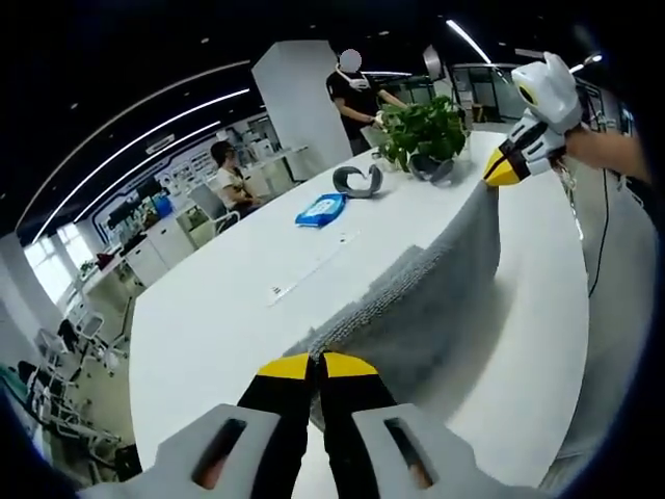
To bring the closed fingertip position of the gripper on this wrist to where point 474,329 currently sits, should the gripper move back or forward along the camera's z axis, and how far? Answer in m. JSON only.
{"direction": "forward", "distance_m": 0.125}

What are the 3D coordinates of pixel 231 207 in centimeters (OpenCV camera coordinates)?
(-88.4, -43.5, 195.8)

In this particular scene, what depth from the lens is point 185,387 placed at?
306mm

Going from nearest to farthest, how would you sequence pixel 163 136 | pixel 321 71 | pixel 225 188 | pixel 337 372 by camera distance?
pixel 337 372
pixel 225 188
pixel 321 71
pixel 163 136

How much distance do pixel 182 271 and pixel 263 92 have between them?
4.05 meters

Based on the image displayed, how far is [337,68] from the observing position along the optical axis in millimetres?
1300

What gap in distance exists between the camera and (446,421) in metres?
0.17

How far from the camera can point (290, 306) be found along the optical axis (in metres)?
0.42

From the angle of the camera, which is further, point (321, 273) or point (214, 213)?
point (214, 213)

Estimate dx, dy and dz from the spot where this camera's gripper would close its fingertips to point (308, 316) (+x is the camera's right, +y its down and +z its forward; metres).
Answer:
(-0.025, 0.064, 0.260)

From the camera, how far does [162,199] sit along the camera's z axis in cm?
260.2

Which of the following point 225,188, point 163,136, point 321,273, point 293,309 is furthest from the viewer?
point 163,136

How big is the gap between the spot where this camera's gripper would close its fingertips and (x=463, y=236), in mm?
147

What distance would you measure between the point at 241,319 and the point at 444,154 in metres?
0.79

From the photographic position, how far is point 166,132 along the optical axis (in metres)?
3.94

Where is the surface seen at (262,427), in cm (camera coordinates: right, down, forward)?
(-1.9, 5.4, 5.1)

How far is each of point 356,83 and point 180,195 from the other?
8.712 ft

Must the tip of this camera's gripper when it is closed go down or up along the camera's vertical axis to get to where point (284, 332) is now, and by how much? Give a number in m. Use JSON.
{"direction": "down", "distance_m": 0.090}

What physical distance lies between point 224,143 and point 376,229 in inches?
74.83

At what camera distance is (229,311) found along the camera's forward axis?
462mm

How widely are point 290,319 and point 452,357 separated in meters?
0.28

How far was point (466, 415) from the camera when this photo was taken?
163mm

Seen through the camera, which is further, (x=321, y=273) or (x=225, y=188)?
(x=225, y=188)

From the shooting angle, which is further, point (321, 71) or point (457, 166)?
point (321, 71)

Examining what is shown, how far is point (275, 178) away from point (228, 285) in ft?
12.66

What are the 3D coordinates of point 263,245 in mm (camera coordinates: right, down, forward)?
(-187, -22, 673)

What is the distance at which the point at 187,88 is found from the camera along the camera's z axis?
2.77 metres
